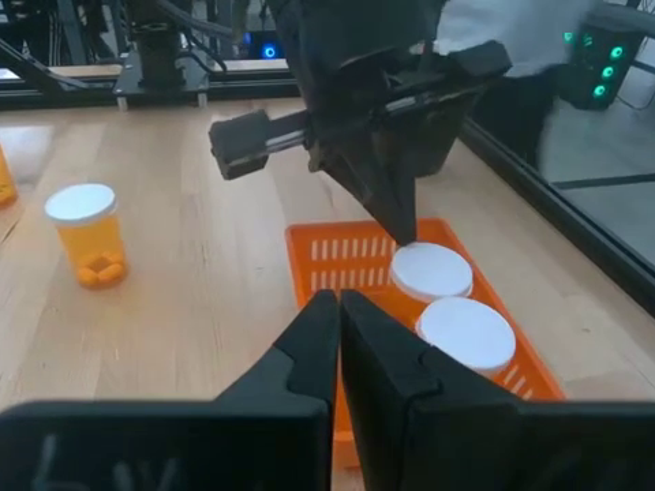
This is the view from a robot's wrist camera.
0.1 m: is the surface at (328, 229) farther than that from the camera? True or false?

true

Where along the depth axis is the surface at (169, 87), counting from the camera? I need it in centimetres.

57.8 cm, roughly.

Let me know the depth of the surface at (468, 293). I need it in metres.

I'd estimate 0.256 m.

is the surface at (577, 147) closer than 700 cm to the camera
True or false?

true

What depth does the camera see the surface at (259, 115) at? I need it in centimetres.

Looks like 25.5 cm.

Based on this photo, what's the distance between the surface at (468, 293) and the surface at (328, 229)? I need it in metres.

I get 0.099 m.

